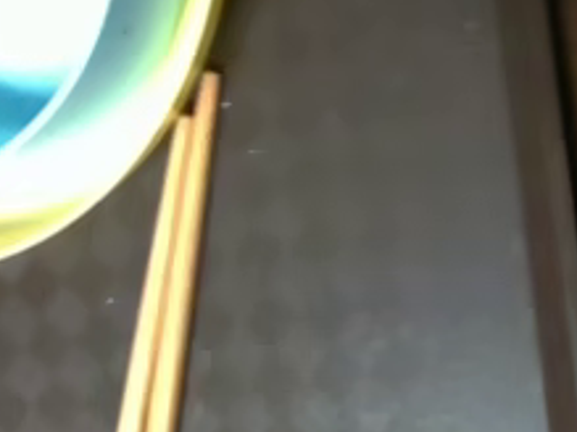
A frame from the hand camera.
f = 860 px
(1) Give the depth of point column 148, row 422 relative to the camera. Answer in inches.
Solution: I'd estimate 10.1 in.
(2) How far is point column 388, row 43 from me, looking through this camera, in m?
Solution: It's 0.225 m away.
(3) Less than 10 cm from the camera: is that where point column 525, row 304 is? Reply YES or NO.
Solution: NO
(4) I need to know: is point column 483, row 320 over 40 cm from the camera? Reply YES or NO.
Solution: NO
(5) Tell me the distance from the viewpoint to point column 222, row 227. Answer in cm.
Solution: Looks like 24.7 cm.
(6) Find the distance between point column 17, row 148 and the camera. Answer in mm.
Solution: That's 213 mm.
